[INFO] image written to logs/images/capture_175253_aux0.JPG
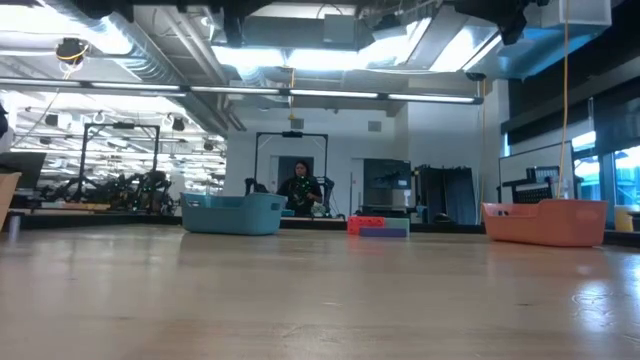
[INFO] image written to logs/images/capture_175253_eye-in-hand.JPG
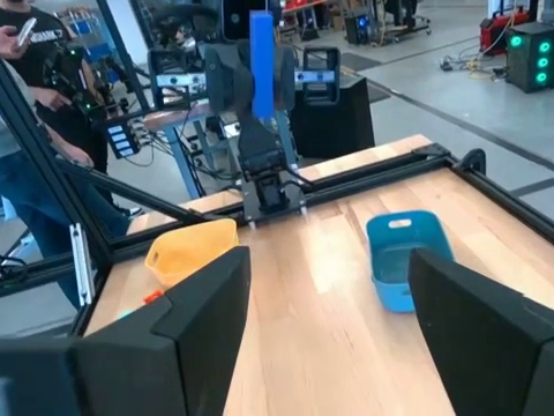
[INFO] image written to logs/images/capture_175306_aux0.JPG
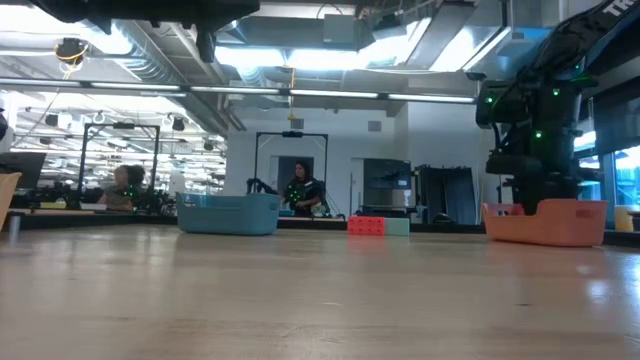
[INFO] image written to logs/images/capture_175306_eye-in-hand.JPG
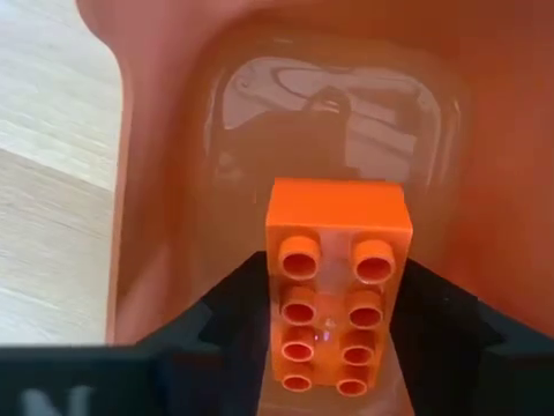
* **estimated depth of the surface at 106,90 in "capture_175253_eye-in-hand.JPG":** 194.5cm.
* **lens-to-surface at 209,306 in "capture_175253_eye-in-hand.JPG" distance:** 7.4cm.
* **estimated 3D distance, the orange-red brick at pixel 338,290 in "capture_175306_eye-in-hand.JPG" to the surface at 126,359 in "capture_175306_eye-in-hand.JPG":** 6.3cm.
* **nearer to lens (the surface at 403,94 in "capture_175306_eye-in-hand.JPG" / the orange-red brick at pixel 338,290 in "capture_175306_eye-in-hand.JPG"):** The orange-red brick at pixel 338,290 in "capture_175306_eye-in-hand.JPG".
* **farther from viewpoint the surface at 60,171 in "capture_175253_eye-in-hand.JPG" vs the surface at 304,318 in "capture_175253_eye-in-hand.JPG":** The surface at 60,171 in "capture_175253_eye-in-hand.JPG".
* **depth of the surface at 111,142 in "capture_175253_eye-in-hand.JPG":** 193.2cm.
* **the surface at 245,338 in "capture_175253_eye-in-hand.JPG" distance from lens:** 51.0cm.
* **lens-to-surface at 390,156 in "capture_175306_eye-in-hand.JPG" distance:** 12.6cm.
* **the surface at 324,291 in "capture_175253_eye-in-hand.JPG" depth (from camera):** 54.5cm.
